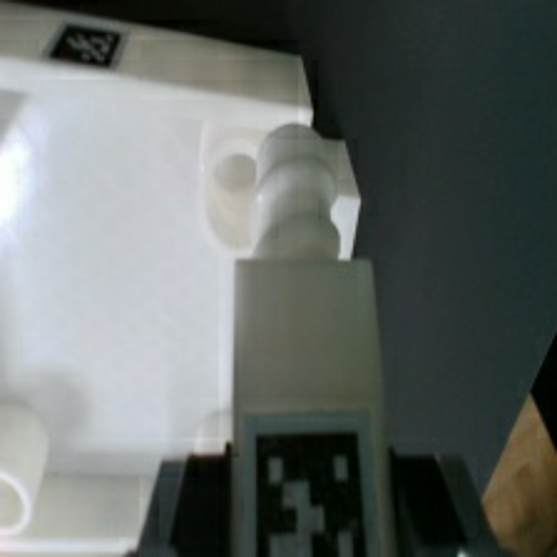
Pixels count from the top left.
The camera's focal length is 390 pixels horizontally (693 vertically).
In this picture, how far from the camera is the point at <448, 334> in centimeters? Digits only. 23.6
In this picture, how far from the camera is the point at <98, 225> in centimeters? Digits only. 18.4
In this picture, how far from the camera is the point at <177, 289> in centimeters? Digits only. 20.1
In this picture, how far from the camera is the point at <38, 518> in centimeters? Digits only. 22.7
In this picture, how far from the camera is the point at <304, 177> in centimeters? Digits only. 9.4
